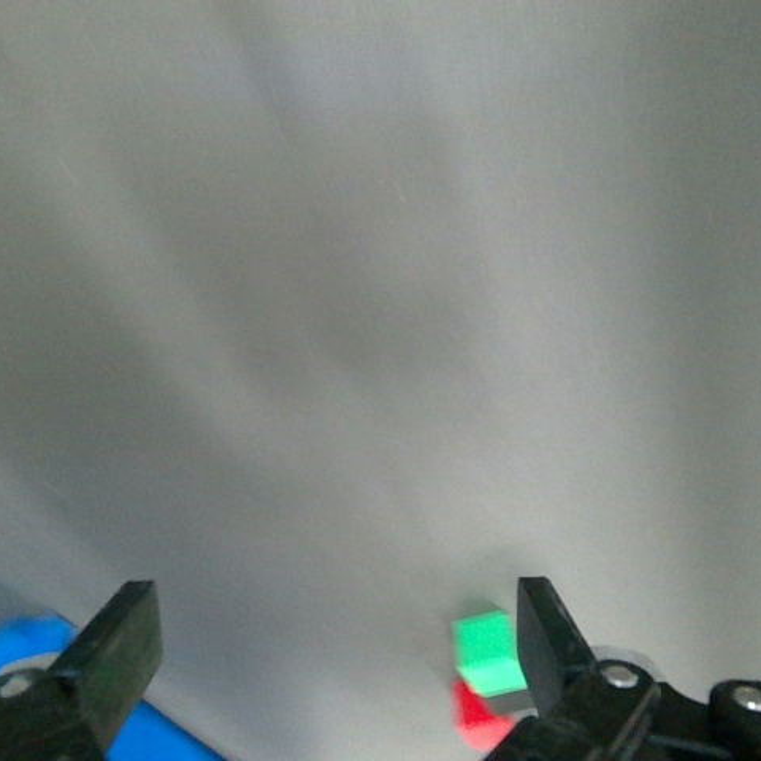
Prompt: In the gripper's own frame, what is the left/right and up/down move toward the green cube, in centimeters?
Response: 7.9 right and 13.3 down

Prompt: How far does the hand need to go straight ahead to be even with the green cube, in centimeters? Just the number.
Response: 21.1

